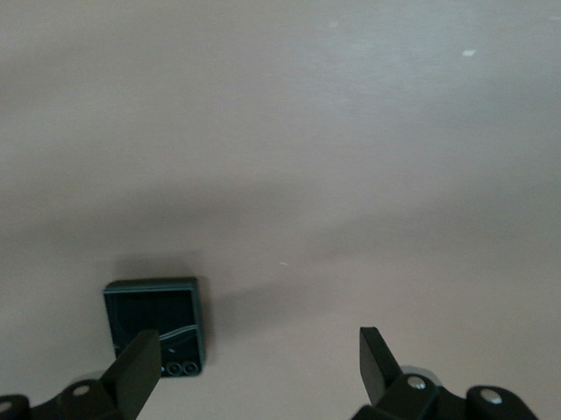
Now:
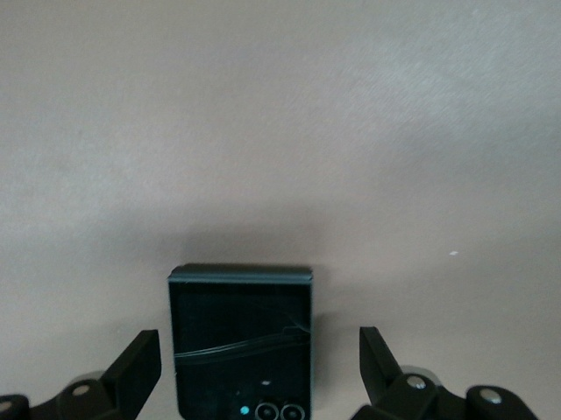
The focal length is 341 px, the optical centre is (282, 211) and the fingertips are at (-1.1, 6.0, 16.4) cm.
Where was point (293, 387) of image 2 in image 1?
[189, 351]
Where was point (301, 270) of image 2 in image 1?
[188, 280]
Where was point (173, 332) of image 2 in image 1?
[110, 326]
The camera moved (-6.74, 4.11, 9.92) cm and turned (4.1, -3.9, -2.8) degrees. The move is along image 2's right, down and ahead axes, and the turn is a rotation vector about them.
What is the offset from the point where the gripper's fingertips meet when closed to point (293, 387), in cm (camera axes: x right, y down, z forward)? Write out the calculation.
Match in image 1: (189, 351)
Lens distortion: small
With the camera's turn undone = (189, 351) rotated by (-4.1, 3.9, 2.8) degrees = (204, 373)
Disparity in x = 204 − 293 = -89 px
Pixels from centre = 204 − 282 = -78 px
Depth = (focal length × move right − pixels from centre × move ahead) ÷ disparity = (341 × (-6.74) − (-78) × 9.92) ÷ (-89) = (-2298.34 − (-773.76)) ÷ (-89) = -1524.58 ÷ (-89) = 17.1 cm
Right of the camera = (x − centre x) × depth ÷ focal length = (293 − 282) × 17.1 ÷ 341 = 0.6 cm
Down from the camera = (y − centre y) × depth ÷ focal length = (387 − 211) × 17.1 ÷ 341 = 8.8 cm
Offset = (right, down, depth) − fingertips = (0.6, 8.8, 17.1) − (-1.1, 6.0, 16.4) = (1.7, 2.8, 0.7) cm
If I closed now, would that point be between the fingertips? no
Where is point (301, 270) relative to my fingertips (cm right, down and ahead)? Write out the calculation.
Match in image 1: (188, 280)
Lens distortion: small
With the camera's turn undone = (188, 280) rotated by (-4.1, 3.9, 2.8) degrees = (207, 300)
Disparity in x = 207 − 301 = -94 px
Pixels from centre = 207 − 282 = -75 px
Depth = (focal length × move right − pixels from centre × move ahead) ÷ disparity = (341 × (-6.74) − (-75) × 9.92) ÷ (-94) = (-2298.34 − (-744)) ÷ (-94) = -1554.34 ÷ (-94) = 16.5 cm
Right of the camera = (x − centre x) × depth ÷ focal length = (301 − 282) × 16.5 ÷ 341 = 0.9 cm
Down from the camera = (y − centre y) × depth ÷ focal length = (270 − 211) × 16.5 ÷ 341 = 2.9 cm
Offset = (right, down, depth) − fingertips = (0.9, 2.9, 16.5) − (-1.1, 6.0, 16.4) = (2.0, -3.1, 0.1) cm
If I closed now, would that point be between the fingertips? no
